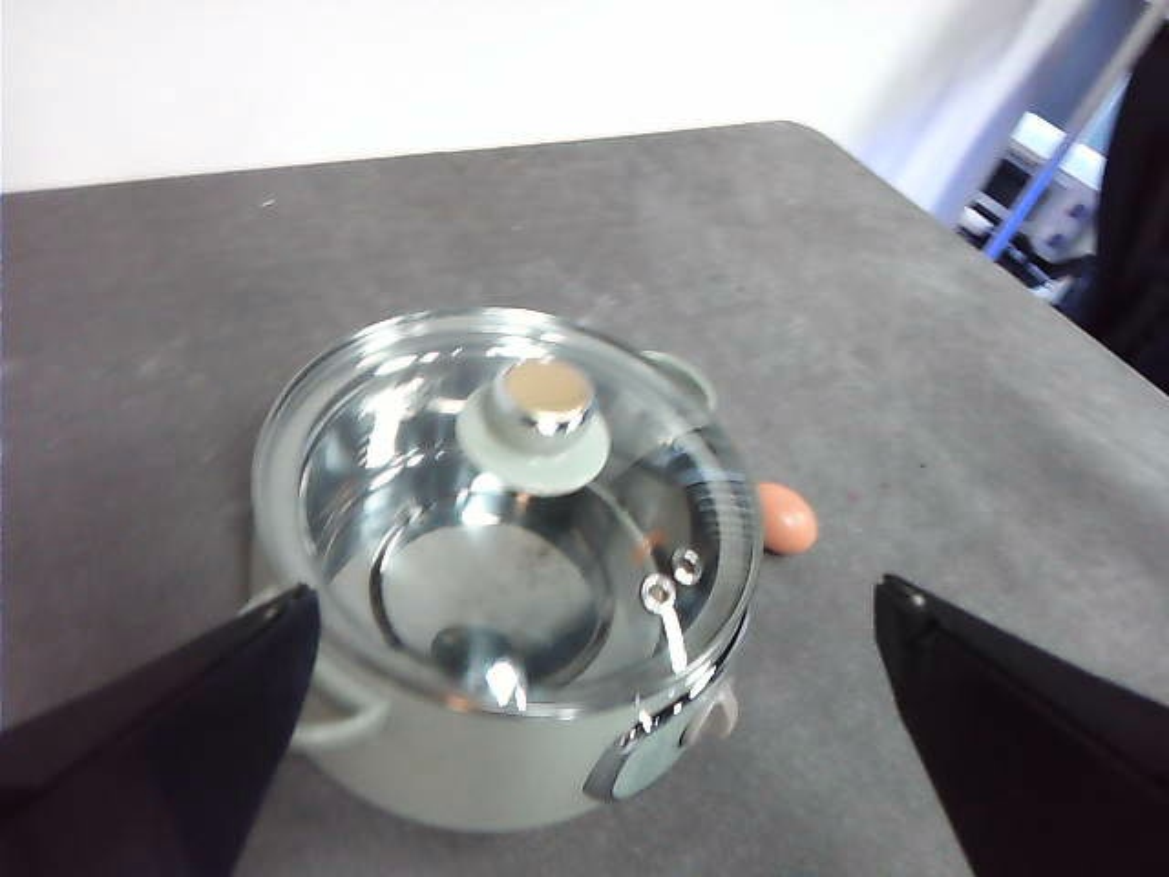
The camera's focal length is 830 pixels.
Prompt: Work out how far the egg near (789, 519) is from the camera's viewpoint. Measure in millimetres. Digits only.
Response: 568

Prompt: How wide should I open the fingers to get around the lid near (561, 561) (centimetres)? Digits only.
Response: 24

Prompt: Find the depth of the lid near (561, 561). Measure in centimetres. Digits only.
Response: 51

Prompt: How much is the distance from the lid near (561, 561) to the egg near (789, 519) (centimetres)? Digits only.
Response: 16

